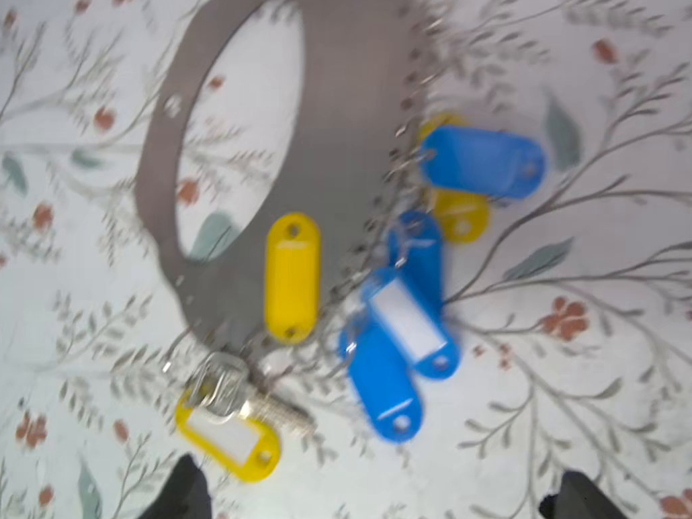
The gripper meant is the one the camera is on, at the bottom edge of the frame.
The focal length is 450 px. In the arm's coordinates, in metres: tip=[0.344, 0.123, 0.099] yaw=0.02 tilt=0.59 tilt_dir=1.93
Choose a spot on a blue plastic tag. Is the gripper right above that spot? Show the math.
Blue plastic tag: pixel (418, 334)
Going straight down, the gripper lands at: (428, 396)
Gap right in the picture ≈ -0.003 m
Gap up in the picture ≈ 0.024 m
Picture right, in the arm's axes = (cos(yaw), sin(yaw)) = (cos(0.02), sin(0.02)) = (1.000, 0.020)
Picture up, in the arm's axes = (-sin(yaw), cos(yaw)) = (-0.020, 1.000)
Move = gap right × picture right + gap up × picture up = -0.003 × (1.000, 0.020) + 0.024 × (-0.020, 1.000) = (-0.003, 0.024) m
New position = tip + move = (0.344, 0.123) + (-0.003, 0.024) = (0.341, 0.147) m
Length of the move = √((-0.003)² + 0.024²) = 0.024 m
Lined up (within 0.02 m)? 0.024 ≥ 0.02, so no
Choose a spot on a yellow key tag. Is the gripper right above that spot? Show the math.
Yellow key tag: pixel (292, 264)
Going straight down, the gripper lands at: (428, 396)
Gap right in the picture ≈ -0.054 m
Gap up in the picture ≈ 0.050 m
Picture right, in the arm's axes = (cos(yaw), sin(yaw)) = (cos(0.02), sin(0.02)) = (1.000, 0.020)
Picture up, in the arm's axes = (-sin(yaw), cos(yaw)) = (-0.020, 1.000)
Move = gap right × picture right + gap up × picture up = -0.054 × (1.000, 0.020) + 0.050 × (-0.020, 1.000) = (-0.055, 0.049) m
New position = tip + move = (0.344, 0.123) + (-0.055, 0.049) = (0.289, 0.172) m
Length of the move = √((-0.055)² + 0.049²) = 0.074 m
Lined up (within 0.02 m)? 0.074 ≥ 0.02, so no
